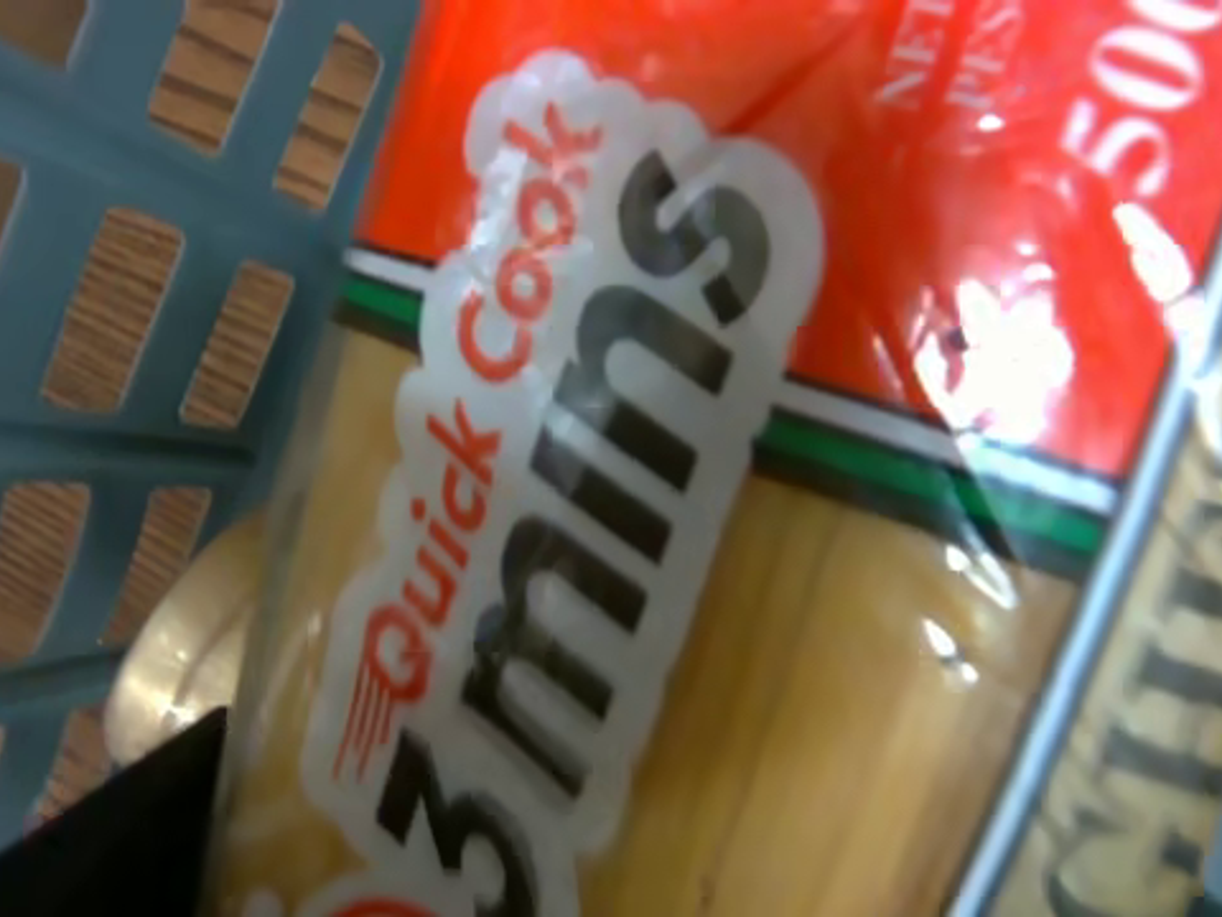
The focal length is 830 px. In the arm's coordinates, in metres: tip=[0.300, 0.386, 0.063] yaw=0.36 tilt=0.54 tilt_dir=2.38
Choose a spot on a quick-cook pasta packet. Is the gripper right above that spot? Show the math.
Quick-cook pasta packet: pixel (706, 459)
Spot straight below the gripper: (547, 753)
Gap right in the picture ~ 0.020 m
Gap up in the picture ~ 0.033 m
Picture right, in the arm's axes = (cos(yaw), sin(yaw)) = (cos(0.36), sin(0.36)) = (0.936, 0.352)
Picture up, in the arm's axes = (-sin(yaw), cos(yaw)) = (-0.352, 0.936)
Move = gap right * picture right + gap up * picture up = 0.020 * (0.936, 0.352) + 0.033 * (-0.352, 0.936) = (0.007, 0.038) m
New position = tip + move = (0.300, 0.386) + (0.007, 0.038) = (0.307, 0.424) m
Length of the move = sqrt(0.007**2 + 0.038**2) = 0.039 m
Lined up (within 0.02 m)? 0.039 >= 0.02, so no
